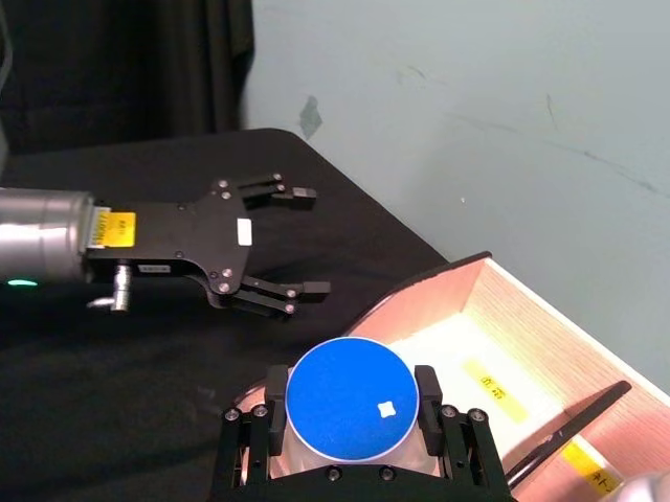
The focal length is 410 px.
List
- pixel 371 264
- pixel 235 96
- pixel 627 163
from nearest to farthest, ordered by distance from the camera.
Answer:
1. pixel 627 163
2. pixel 371 264
3. pixel 235 96

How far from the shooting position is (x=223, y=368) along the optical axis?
1.135ft

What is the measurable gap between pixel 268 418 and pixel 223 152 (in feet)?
1.899

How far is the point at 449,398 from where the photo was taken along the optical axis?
25.5 cm

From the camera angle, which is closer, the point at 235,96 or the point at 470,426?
the point at 470,426

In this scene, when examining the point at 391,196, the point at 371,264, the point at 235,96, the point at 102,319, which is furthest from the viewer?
the point at 235,96

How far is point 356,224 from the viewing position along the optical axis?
547 millimetres

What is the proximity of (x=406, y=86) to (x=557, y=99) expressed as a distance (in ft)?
0.623

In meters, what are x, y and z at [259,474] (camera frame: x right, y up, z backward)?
(-0.022, -0.068, -0.124)

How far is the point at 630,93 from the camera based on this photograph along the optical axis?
0.309 meters

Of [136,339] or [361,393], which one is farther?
[136,339]

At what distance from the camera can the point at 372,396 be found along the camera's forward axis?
15.2cm

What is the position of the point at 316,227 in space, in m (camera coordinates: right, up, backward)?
(-0.020, 0.030, -0.528)

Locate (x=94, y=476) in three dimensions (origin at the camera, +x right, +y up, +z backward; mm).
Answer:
(-157, -149, -270)

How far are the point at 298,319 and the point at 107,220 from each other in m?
0.202

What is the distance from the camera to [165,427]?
301 millimetres

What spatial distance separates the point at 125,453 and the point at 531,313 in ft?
0.949

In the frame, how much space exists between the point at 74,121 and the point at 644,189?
2.769 ft

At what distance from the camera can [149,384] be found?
32.6 cm

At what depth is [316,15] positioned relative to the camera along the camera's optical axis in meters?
0.608

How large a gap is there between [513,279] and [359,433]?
0.571 feet

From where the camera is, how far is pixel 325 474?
11.2cm

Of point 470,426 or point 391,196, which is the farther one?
point 391,196
